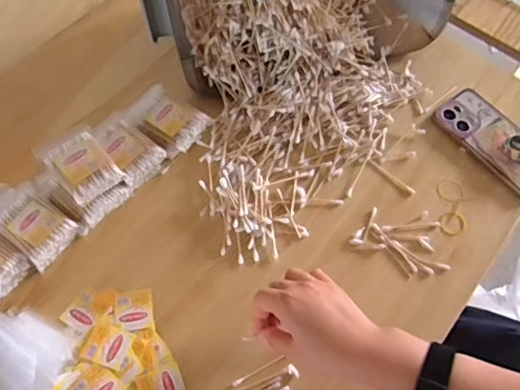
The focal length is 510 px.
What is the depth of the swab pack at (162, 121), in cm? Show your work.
Endpoints: (142, 95), (198, 141)
Physical size ≈ 8.9 cm
Size in pixels = √((198 − 142)² + (141 − 95)²) = 72 px
Depth = focal length × physical size / size in pixels = 510 × 8.9 / 72 = 63.0 cm
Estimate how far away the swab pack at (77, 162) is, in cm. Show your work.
Endpoints: (61, 140), (103, 193)
Physical size ≈ 7.6 cm
Size in pixels = √((103 − 61)² + (193 − 140)²) = 68 px
Depth = focal length × physical size / size in pixels = 510 × 7.6 / 68 = 57.0 cm
